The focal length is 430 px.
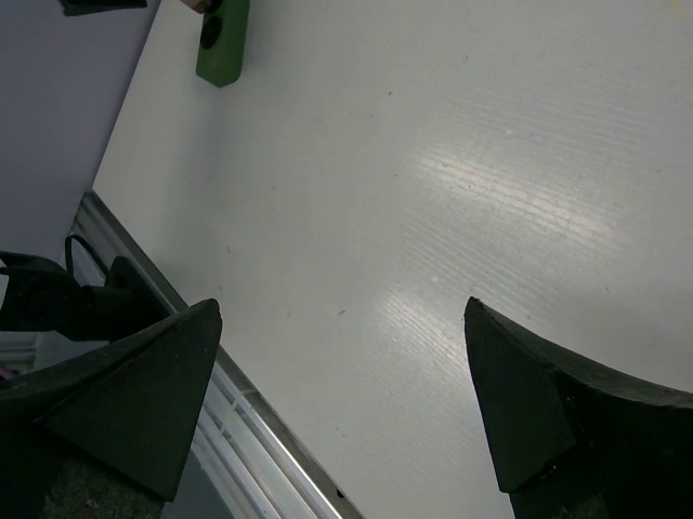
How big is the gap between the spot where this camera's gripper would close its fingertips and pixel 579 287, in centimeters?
15.7

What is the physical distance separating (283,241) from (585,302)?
0.819ft

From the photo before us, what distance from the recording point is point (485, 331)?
122 mm

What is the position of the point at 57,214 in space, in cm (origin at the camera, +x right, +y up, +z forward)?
(-47.5, 6.8, 67.4)

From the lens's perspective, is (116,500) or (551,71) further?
(551,71)

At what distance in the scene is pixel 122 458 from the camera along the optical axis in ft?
0.292

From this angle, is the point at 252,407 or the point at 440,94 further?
the point at 252,407

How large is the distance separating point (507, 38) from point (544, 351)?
26.1 centimetres

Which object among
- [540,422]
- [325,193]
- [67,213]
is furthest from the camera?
[67,213]

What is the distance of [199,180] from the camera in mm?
488

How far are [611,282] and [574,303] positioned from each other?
22 mm

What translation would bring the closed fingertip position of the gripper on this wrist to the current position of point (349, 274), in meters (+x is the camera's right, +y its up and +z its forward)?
(0.001, 0.005, 0.187)

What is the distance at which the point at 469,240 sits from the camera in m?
0.280

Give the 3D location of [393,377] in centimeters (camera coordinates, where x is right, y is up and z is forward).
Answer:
(2.7, -8.5, 29.9)

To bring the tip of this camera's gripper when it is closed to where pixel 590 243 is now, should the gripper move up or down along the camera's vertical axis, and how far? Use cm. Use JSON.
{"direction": "up", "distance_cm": 2.6}

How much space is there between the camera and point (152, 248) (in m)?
0.534

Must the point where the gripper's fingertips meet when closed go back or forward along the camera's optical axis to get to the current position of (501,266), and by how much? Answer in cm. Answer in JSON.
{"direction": "forward", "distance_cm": 11.5}

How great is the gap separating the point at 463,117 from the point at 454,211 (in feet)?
0.220

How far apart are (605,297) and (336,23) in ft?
1.064

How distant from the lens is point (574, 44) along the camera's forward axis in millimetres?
256

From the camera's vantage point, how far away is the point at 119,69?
642 mm

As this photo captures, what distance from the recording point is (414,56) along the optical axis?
0.329 metres

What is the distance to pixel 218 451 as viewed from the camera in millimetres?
398

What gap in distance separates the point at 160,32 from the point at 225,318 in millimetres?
456

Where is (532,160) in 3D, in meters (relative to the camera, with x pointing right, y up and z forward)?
(0.110, 0.060, 0.263)

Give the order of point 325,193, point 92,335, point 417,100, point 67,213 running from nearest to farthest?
point 417,100 < point 325,193 < point 92,335 < point 67,213

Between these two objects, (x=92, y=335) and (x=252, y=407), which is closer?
(x=252, y=407)
